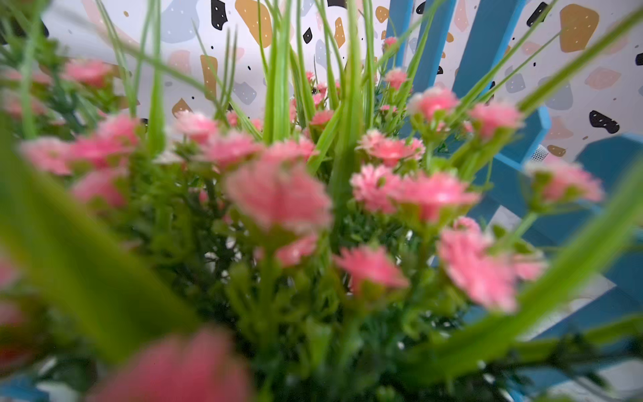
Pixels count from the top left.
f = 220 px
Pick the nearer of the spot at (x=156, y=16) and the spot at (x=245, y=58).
the spot at (x=156, y=16)
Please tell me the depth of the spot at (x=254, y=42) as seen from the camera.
~13.0 inches
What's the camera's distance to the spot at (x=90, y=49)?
~8.6 inches
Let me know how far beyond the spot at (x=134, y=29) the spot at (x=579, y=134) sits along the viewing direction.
~5.2 inches
